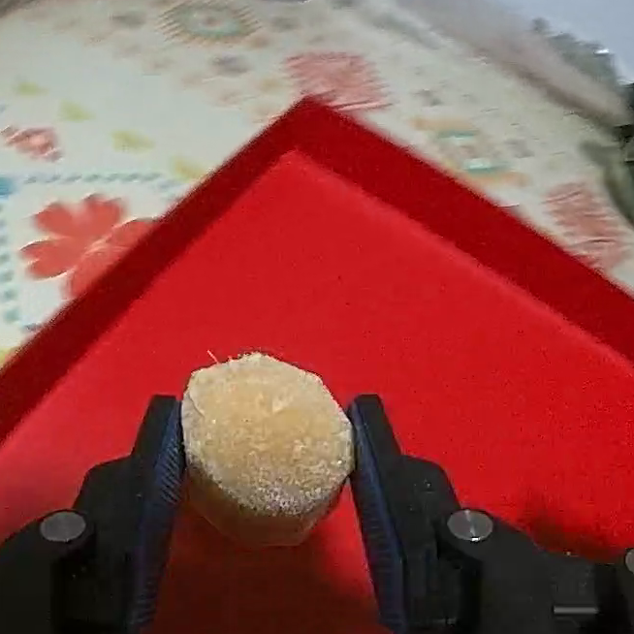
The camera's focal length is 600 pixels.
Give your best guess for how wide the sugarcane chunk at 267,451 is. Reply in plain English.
30 mm or so.

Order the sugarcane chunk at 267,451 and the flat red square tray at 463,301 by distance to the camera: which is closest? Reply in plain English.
I'd say the sugarcane chunk.

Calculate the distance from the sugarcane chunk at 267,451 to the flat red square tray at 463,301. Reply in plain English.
Somewhere around 170 mm.

